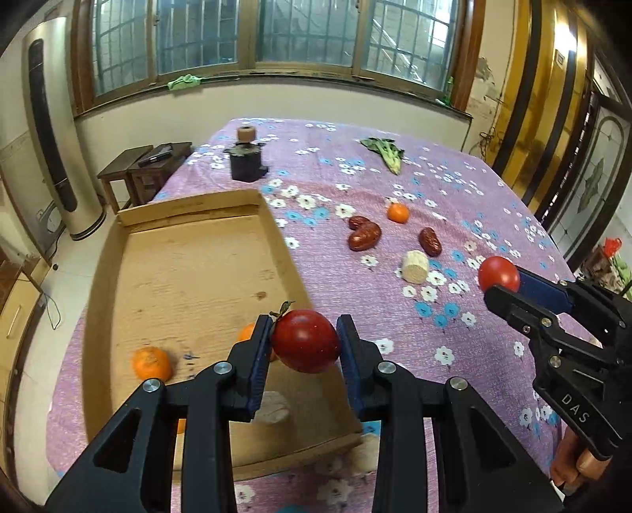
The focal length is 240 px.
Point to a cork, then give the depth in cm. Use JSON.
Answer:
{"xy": [246, 135], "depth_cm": 35.6}

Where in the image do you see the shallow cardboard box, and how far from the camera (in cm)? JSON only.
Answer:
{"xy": [185, 259], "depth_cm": 26.0}

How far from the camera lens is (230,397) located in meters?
0.07

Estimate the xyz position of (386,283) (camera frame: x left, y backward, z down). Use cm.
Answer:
(-9.5, -27.0, 2.8)

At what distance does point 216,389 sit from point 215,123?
59.24 inches

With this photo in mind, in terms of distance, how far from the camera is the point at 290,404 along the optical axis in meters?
0.17

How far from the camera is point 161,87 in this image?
39.48 inches

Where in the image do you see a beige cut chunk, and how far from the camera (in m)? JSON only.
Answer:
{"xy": [414, 266], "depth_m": 0.256}

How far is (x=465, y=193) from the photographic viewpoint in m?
0.47

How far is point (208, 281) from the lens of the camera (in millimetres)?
244

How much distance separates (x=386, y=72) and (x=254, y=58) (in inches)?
32.11

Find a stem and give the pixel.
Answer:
(284,308)

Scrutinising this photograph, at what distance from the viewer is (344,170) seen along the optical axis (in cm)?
45.7

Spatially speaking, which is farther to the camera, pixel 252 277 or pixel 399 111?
pixel 399 111

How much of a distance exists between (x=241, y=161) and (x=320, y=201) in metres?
0.15

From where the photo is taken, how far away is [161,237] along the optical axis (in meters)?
0.28

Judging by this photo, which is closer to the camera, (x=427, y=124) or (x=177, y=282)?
(x=177, y=282)

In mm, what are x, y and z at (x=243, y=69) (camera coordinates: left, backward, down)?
(352, -1071, -1109)

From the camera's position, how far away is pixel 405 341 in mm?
218

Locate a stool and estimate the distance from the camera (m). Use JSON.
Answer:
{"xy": [143, 174], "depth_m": 1.055}

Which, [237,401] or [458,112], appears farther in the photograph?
[458,112]

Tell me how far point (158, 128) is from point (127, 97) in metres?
0.36
